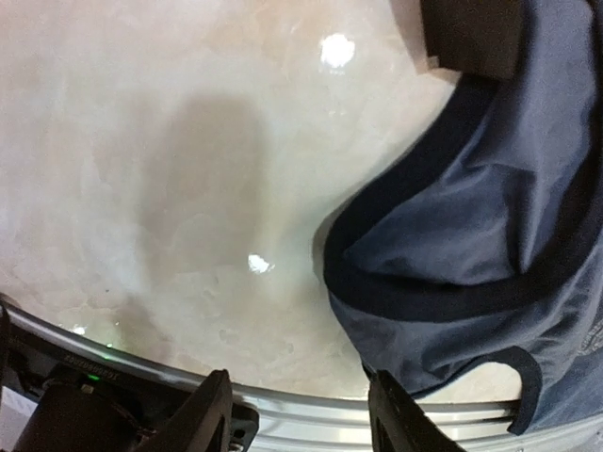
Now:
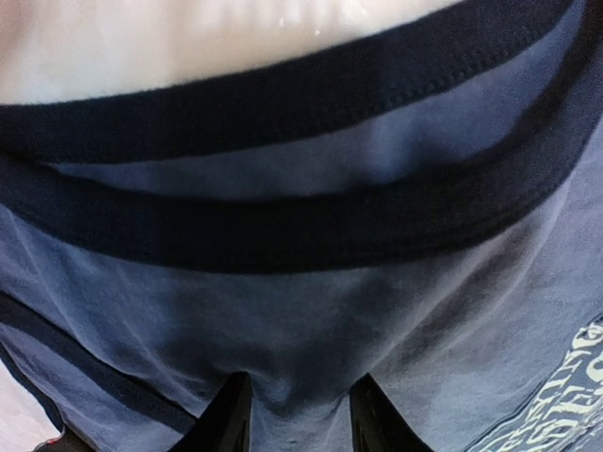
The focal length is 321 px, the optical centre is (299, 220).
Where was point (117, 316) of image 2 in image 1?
out of view
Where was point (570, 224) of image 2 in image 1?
out of view
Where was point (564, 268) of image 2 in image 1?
out of view
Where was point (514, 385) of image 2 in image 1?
out of view
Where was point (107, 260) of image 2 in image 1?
out of view
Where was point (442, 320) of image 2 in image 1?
out of view
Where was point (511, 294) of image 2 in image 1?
out of view
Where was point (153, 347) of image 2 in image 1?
out of view
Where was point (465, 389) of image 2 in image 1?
out of view
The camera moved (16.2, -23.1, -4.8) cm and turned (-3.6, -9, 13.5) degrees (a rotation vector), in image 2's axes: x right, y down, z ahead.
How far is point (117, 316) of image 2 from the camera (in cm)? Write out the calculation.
In image 1: out of view, so can't triangulate
Estimated depth ≈ 8.2 cm
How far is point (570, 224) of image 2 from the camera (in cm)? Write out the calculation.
In image 1: out of view, so can't triangulate
Estimated depth ≈ 7.2 cm
